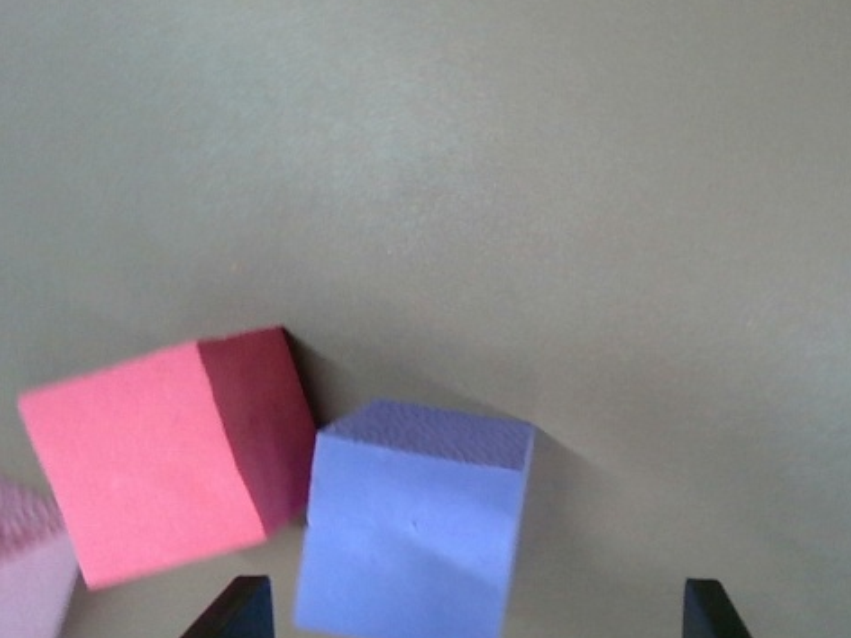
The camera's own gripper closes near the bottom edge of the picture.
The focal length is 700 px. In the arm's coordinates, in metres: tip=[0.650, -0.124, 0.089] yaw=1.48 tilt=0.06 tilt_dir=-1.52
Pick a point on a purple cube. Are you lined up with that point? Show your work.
Purple cube: pixel (413, 528)
Spot straight below the gripper: (491, 561)
Gap right in the image ≈ -0.022 m
Gap up in the image ≈ 0.010 m
Image right, in the arm's axes = (cos(yaw), sin(yaw)) = (cos(1.48), sin(1.48)) = (0.091, 0.996)
Image up, in the arm's axes = (-sin(yaw), cos(yaw)) = (-0.996, 0.091)
Move = gap right · image right + gap up · image up = -0.022 · (0.091, 0.996) + 0.010 · (-0.996, 0.091) = (-0.012, -0.021) m
New position = tip + move = (0.650, -0.124) + (-0.012, -0.021) = (0.638, -0.145) m
Distance to move = √((-0.012)² + (-0.021)²) = 0.024 m
Lined up (within 0.02 m)? 0.024 ≥ 0.02, so no
